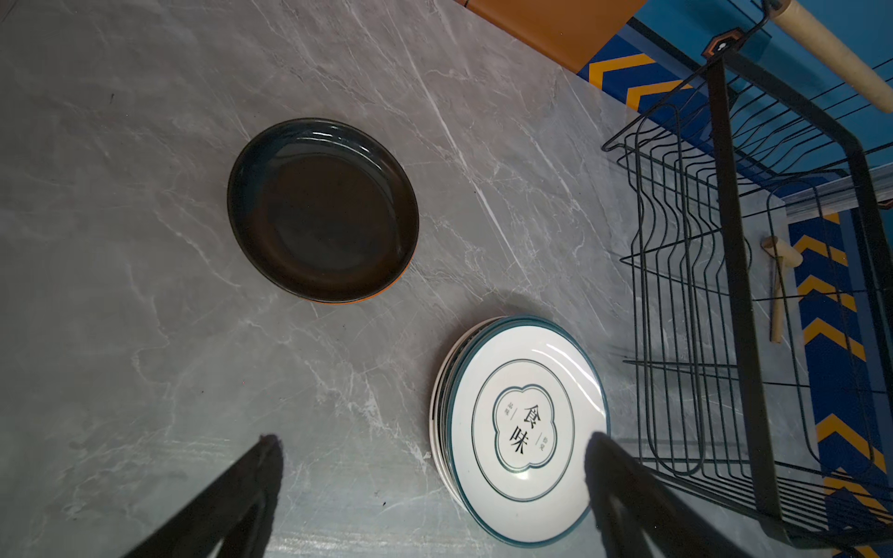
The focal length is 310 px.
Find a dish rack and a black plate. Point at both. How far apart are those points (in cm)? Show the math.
Dish rack: pixel (745, 122), depth ≈ 53.0 cm
Black plate: pixel (321, 196), depth ≈ 27.1 cm
Gap in the image plane ≈ 65.1 cm
Depth gap = 53.0 − 27.1 = 25.9 cm
Total distance = √(gap in the image plane² + depth gap²) = √(65.1² + 25.9²) = 70.1 cm
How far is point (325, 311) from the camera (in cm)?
28.4
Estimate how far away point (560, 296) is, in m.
0.386
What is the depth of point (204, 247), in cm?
25.9
